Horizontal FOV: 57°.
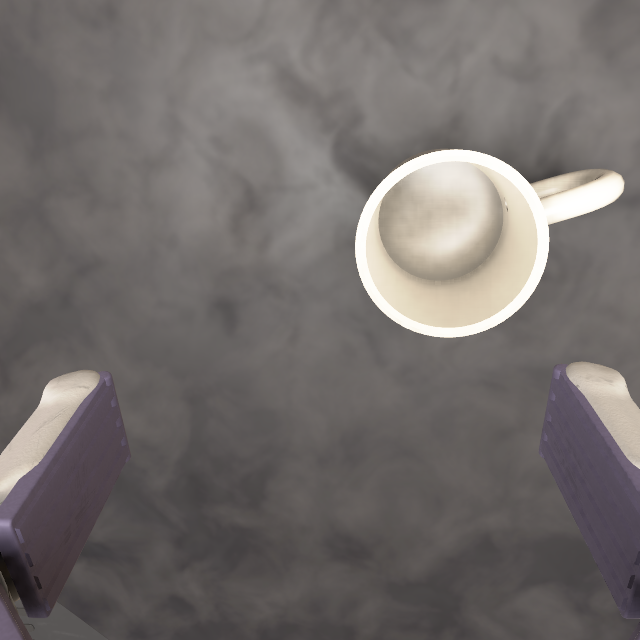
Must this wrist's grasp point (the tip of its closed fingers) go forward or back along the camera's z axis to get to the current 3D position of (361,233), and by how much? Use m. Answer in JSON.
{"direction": "forward", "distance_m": 0.090}

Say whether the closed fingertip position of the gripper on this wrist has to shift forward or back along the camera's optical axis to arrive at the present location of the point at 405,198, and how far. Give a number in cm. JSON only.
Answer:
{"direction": "forward", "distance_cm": 15.2}

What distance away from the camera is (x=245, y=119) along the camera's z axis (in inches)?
11.48

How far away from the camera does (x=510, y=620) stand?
1.188 ft

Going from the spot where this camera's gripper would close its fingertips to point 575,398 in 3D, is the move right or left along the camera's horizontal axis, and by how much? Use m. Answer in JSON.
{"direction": "right", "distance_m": 0.048}

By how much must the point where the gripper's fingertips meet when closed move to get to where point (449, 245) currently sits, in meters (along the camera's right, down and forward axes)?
(0.062, -0.057, 0.156)

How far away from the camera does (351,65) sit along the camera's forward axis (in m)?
0.277

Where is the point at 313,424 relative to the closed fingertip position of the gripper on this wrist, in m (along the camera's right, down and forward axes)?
(-0.006, 0.040, 0.204)

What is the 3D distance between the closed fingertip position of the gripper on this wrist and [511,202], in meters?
0.160

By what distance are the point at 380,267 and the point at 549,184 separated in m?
0.083

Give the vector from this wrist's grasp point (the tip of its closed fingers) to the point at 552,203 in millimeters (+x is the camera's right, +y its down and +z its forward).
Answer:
(85, -64, 86)

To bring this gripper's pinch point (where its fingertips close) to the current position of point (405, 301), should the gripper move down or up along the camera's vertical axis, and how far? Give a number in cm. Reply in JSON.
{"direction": "up", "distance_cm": 2.8}

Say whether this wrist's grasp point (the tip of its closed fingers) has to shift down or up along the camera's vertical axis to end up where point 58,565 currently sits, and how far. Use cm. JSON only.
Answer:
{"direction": "down", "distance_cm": 2.4}

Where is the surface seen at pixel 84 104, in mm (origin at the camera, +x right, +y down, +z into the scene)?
(-121, -110, 300)

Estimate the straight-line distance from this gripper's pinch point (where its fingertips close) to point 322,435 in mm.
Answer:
211

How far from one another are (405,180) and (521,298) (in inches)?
3.61

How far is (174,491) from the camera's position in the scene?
0.367 meters

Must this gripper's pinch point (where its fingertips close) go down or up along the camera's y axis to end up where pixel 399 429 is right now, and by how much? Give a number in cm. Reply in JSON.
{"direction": "down", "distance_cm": 4.2}

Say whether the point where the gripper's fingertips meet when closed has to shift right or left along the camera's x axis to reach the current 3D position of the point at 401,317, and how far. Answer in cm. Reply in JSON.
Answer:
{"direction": "right", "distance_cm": 3.0}
